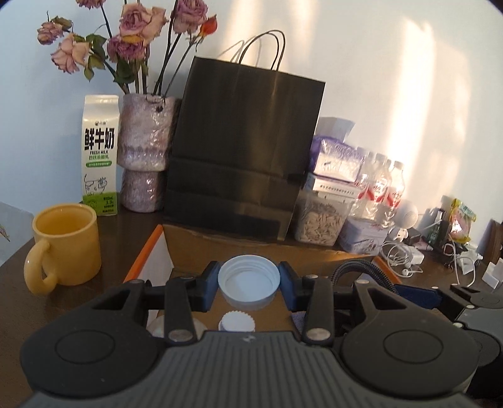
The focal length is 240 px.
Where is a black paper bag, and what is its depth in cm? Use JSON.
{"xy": [245, 151], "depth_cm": 42.5}
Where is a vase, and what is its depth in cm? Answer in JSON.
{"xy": [146, 151], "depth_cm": 40.1}
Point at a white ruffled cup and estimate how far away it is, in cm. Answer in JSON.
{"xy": [236, 321], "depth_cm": 23.6}
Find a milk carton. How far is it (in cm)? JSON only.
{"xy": [101, 154], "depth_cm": 35.5}
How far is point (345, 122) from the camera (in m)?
0.405
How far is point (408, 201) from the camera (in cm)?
55.8
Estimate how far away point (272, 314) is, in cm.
27.8
